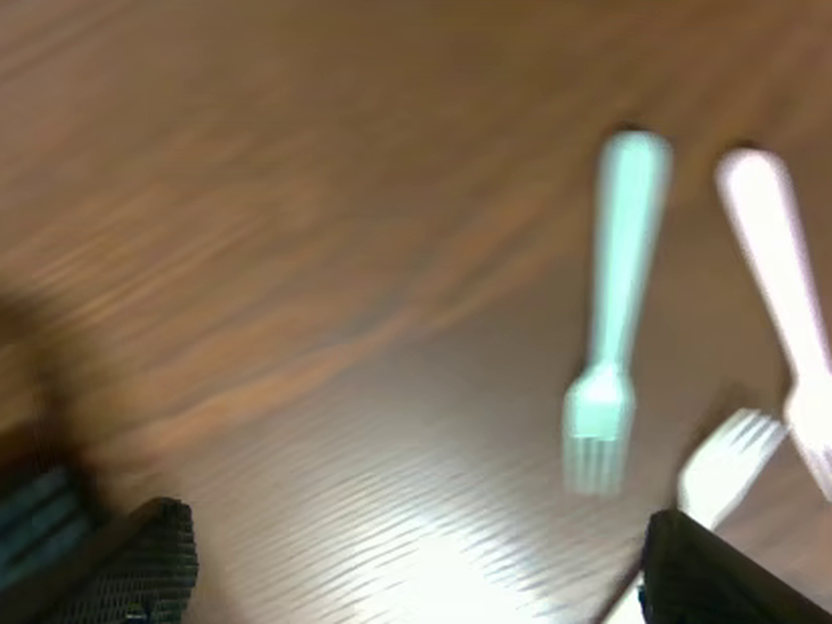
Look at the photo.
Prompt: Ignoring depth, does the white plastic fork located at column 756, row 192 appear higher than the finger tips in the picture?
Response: yes

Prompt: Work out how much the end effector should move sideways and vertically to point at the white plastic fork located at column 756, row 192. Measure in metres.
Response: 0.149 to the right, then 0.003 up

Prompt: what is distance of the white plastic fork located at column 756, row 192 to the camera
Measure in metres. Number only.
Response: 0.284

